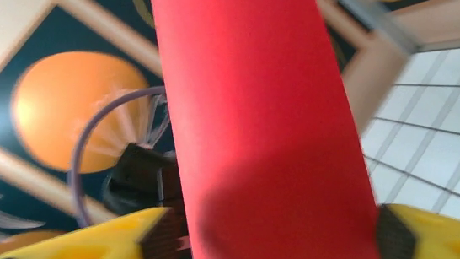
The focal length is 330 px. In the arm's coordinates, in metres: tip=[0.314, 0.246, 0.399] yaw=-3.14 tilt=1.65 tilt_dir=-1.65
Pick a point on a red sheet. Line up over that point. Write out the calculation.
Red sheet: pixel (280, 203)
Spot straight below the gripper: below the image
Error right in the image ≈ 0.008 m
Error up in the image ≈ -0.004 m
Image right, in the arm's axes = (cos(yaw), sin(yaw)) = (cos(-3.14), sin(-3.14)) = (-1.000, -0.002)
Image up, in the arm's axes = (-sin(yaw), cos(yaw)) = (0.002, -1.000)
Move = error right * image right + error up * image up = 0.008 * (-1.000, -0.002) + (-0.004) * (0.002, -1.000) = (-0.008, 0.004) m
Goal = tip + move = (0.314, 0.246) + (-0.008, 0.004) = (0.306, 0.250) m
Distance to move = sqrt((-0.008)^2 + 0.004^2) = 0.009 m
Lined up already (within 0.02 m)? 0.009 < 0.02, so yes
